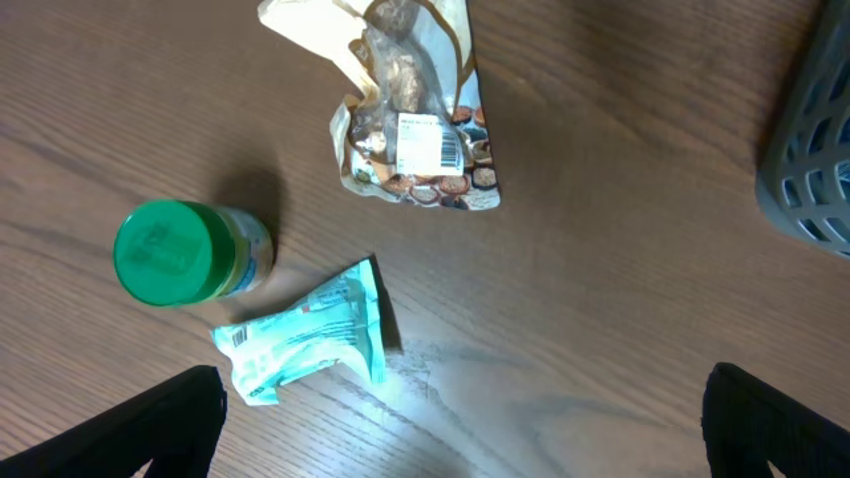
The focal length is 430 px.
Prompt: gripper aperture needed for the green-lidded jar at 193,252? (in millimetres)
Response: 61 millimetres

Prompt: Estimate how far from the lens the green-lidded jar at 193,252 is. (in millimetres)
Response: 255 millimetres

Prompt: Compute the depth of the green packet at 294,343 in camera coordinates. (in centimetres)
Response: 28.6 centimetres

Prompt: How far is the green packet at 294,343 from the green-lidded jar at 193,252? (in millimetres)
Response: 85 millimetres

